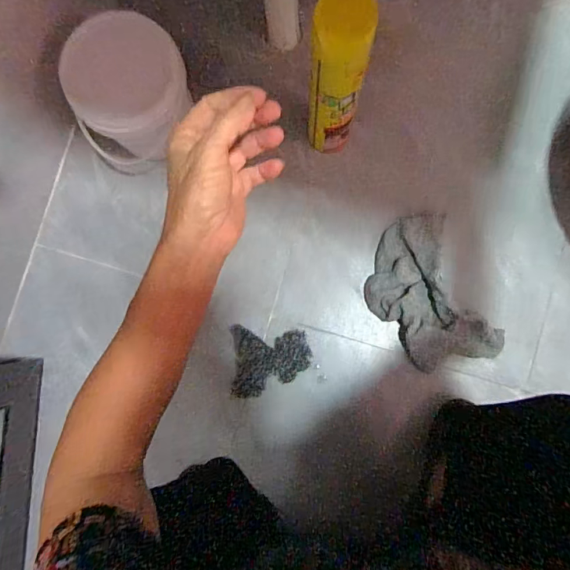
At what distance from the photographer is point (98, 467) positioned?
0.296 m

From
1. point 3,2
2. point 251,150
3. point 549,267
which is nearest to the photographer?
point 251,150

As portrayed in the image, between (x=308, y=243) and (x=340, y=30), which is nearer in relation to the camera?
(x=340, y=30)

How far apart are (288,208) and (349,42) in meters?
0.278

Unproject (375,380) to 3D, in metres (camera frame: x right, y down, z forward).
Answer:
(0.137, 0.144, 0.662)

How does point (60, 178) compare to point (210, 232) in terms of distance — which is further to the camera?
point (60, 178)

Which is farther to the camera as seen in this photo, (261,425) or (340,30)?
(261,425)

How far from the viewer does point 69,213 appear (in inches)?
27.77

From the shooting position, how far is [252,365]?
63.7 cm

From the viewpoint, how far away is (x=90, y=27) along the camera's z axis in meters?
0.525

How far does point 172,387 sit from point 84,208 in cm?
48.7

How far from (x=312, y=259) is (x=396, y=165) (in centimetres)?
19.2

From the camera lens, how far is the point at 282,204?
68.2 centimetres

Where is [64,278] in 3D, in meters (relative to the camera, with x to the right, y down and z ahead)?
(-0.360, -0.011, 0.713)

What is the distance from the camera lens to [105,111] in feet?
1.880

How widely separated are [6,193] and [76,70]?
215 mm

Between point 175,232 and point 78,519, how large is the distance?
7.51 inches

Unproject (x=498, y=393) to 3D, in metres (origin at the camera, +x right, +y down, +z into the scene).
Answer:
(0.311, 0.159, 0.637)

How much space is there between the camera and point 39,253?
703mm

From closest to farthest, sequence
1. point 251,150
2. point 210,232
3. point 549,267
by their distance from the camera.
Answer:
point 210,232
point 251,150
point 549,267

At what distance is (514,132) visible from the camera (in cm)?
66.4

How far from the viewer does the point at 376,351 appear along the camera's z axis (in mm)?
666

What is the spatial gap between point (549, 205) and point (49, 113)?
0.761 m
